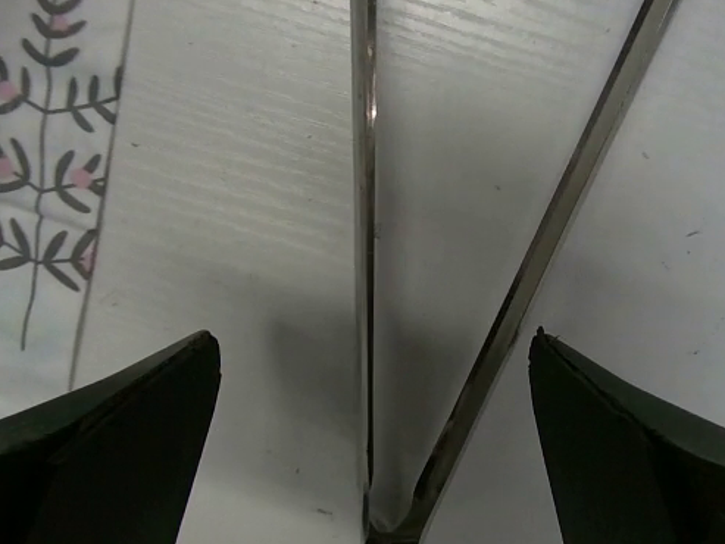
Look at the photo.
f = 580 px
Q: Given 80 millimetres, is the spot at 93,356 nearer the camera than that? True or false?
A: false
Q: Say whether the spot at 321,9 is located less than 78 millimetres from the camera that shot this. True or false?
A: false
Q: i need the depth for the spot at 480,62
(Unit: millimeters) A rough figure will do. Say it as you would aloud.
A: one hundred forty-nine millimetres
